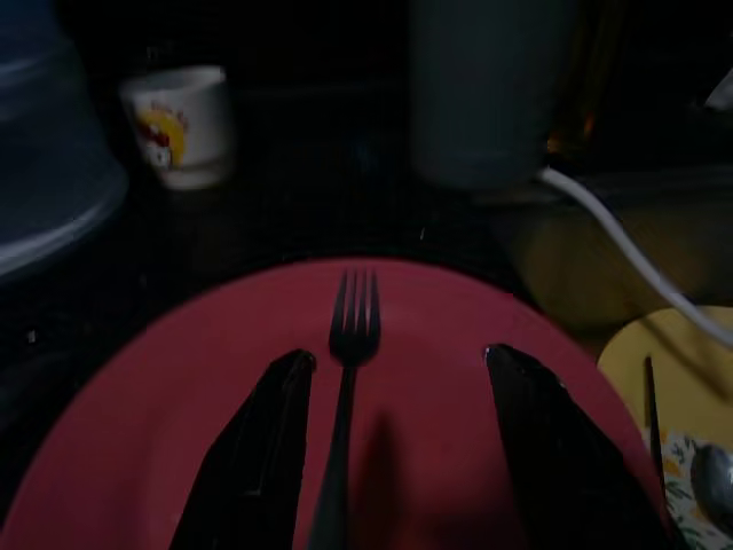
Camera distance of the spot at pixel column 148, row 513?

roughly 0.165 m

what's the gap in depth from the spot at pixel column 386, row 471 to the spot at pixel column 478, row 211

roughly 0.164 m

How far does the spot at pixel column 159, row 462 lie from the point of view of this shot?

roughly 0.181 m

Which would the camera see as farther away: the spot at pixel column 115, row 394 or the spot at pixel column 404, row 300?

the spot at pixel column 404, row 300

